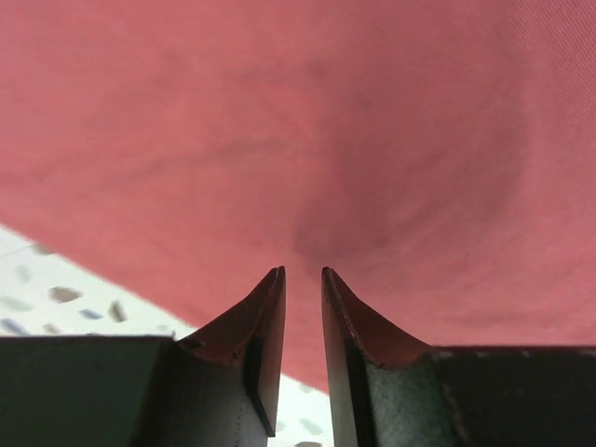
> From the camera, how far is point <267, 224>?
About 0.160 m from the camera.
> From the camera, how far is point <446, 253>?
About 0.154 m from the camera.
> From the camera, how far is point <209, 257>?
About 0.177 m from the camera.
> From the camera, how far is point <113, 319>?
About 0.219 m from the camera.
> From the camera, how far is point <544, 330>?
About 0.170 m from the camera.
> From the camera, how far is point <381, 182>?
About 0.140 m from the camera.
